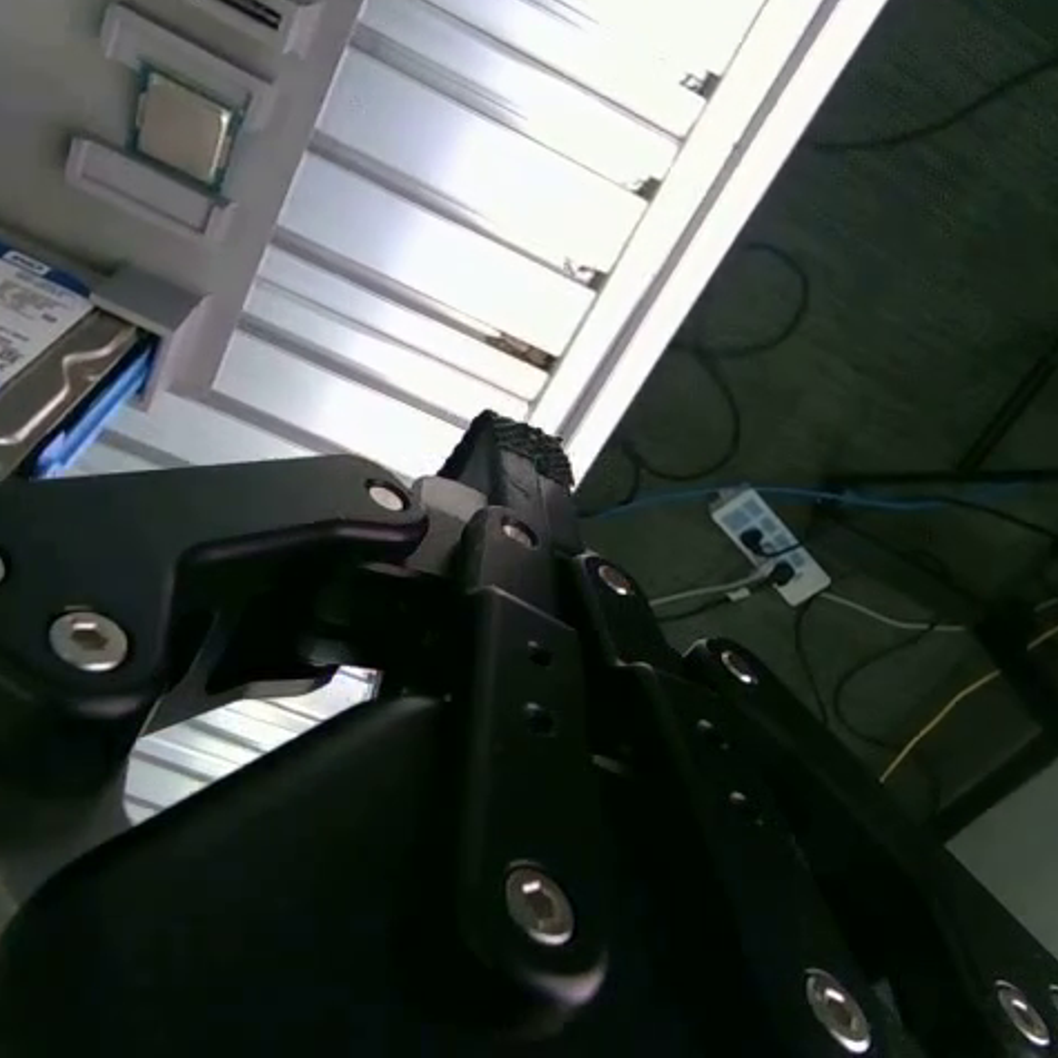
1. To get the processor chip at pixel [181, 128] onto the blue strip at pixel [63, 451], is the required image direction down or up?
down
2. Is the processor chip more than 7.4 centimeters wide from edge to edge? (yes/no)
no
